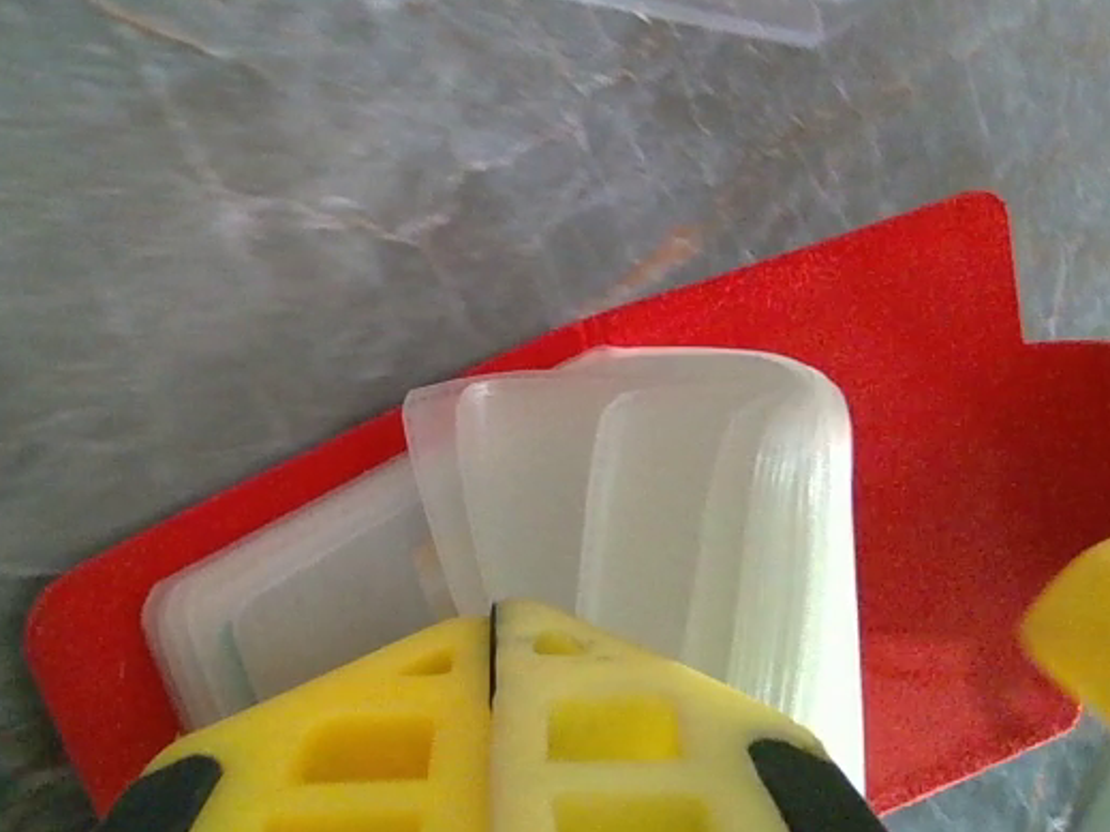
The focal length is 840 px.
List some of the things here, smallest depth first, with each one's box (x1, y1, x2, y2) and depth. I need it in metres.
1. clear plastic container: [141, 458, 453, 729]; 0.097 m
2. clear plastic container: [404, 346, 864, 789]; 0.114 m

